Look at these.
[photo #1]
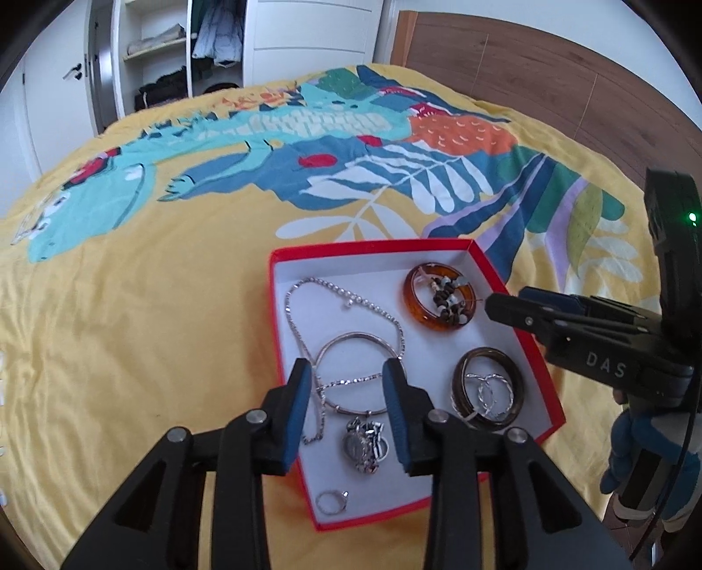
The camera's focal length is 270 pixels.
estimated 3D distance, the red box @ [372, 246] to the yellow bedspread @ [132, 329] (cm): 23.7
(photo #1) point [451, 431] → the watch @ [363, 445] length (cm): 10.8
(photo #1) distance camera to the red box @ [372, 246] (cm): 23.5
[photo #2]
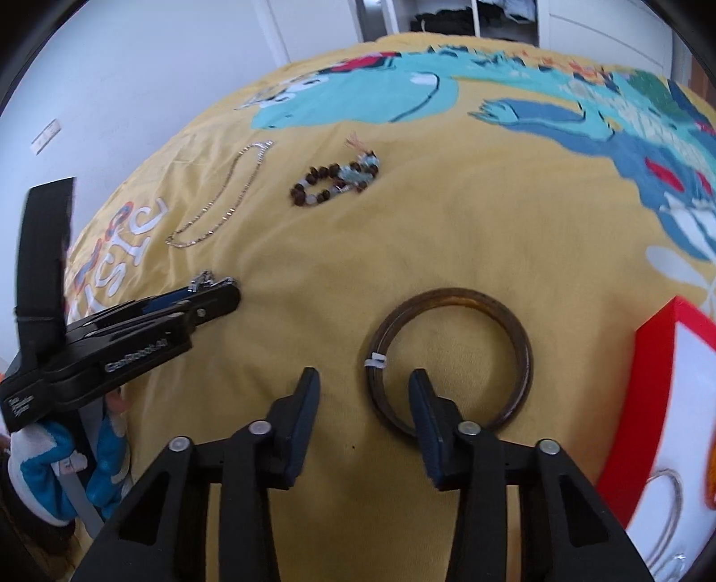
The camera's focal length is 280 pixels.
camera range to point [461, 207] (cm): 15.6
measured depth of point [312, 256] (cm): 16.4
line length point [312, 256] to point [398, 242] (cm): 5.2
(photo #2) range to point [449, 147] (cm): 18.9
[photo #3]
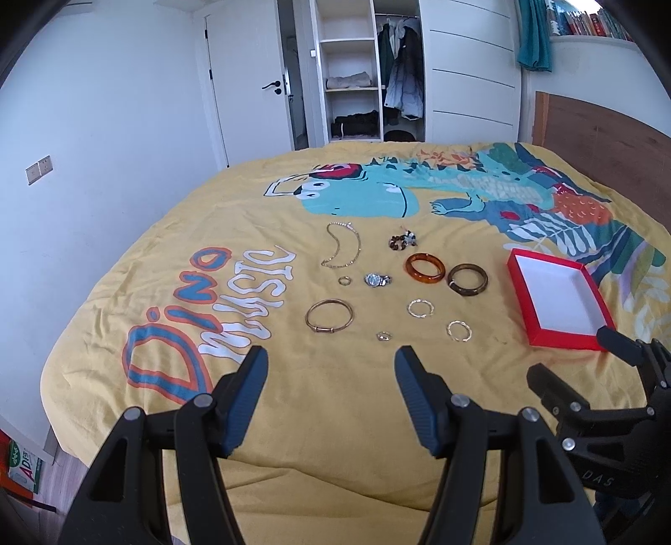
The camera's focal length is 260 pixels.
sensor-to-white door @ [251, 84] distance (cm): 151.1
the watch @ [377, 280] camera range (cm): 43.7
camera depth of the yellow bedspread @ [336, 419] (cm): 25.4
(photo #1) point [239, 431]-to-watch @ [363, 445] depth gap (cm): 8.8
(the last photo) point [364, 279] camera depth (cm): 44.0
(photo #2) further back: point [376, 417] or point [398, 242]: point [398, 242]
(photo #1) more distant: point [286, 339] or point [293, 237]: point [293, 237]
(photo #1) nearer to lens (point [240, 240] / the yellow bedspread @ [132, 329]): yellow bedspread @ [132, 329]
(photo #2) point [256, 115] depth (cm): 35.1
